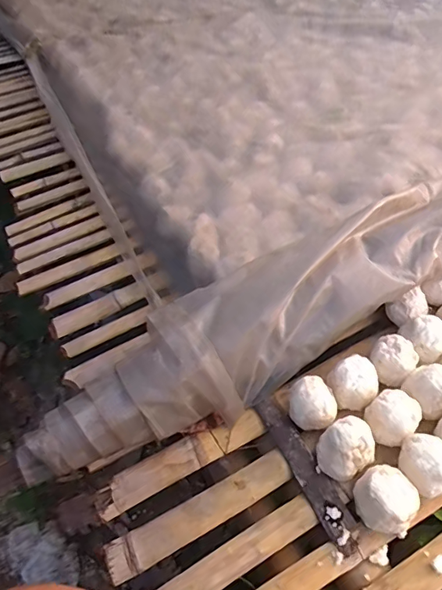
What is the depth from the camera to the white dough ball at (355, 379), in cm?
65.9
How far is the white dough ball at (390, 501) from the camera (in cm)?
56.8
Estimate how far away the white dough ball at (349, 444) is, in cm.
59.8
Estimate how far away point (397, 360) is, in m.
0.651
